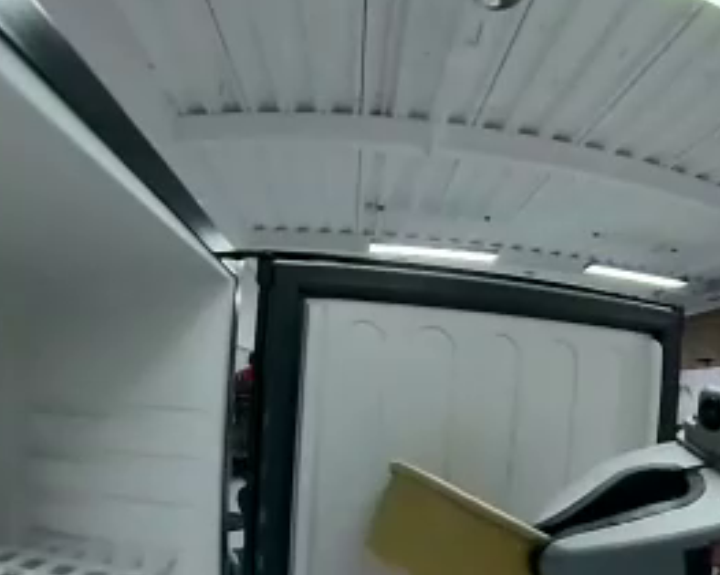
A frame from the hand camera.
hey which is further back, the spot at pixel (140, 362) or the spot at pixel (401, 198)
the spot at pixel (401, 198)

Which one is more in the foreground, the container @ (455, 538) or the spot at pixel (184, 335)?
the container @ (455, 538)

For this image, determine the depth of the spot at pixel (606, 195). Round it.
3.4 meters

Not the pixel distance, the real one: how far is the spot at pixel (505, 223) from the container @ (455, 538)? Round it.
4.3 meters

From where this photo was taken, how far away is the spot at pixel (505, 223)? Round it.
4.1 meters

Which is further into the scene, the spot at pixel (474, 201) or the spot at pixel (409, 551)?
the spot at pixel (474, 201)

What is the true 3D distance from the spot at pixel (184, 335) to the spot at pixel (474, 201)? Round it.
3.8 meters

